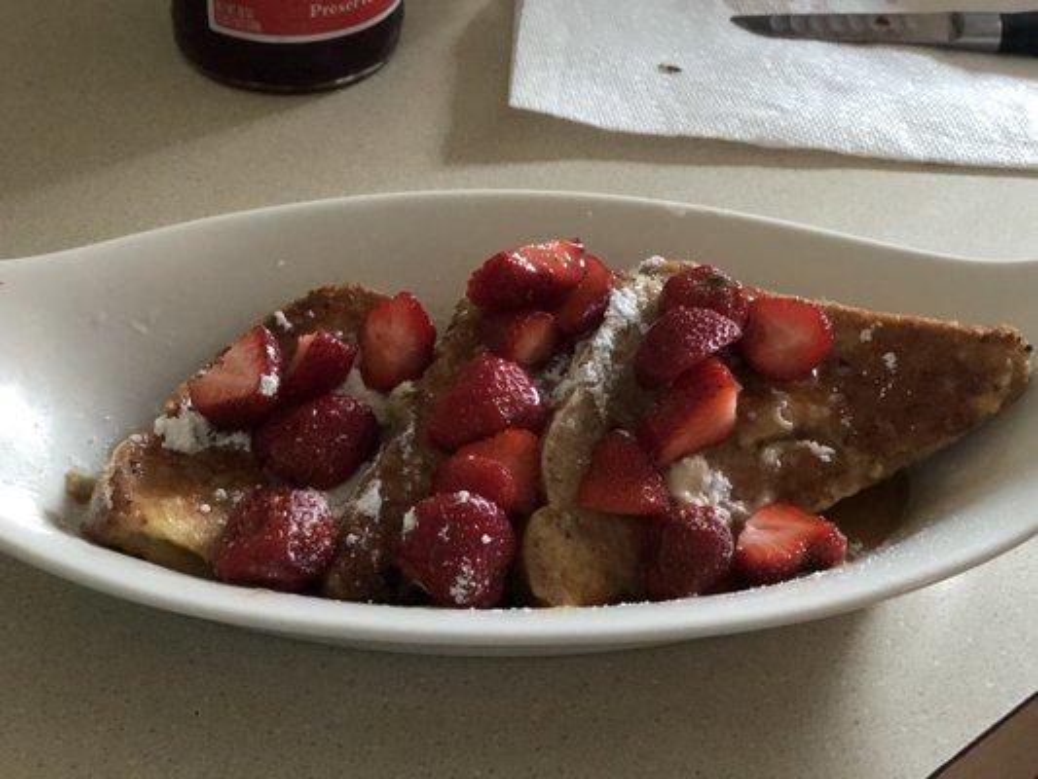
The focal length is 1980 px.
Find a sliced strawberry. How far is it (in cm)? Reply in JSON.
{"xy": [318, 441], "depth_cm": 48.2}
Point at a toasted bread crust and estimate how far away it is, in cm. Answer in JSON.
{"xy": [772, 431], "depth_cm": 48.2}
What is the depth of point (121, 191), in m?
0.639
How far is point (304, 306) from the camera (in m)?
0.521
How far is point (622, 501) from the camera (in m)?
0.459
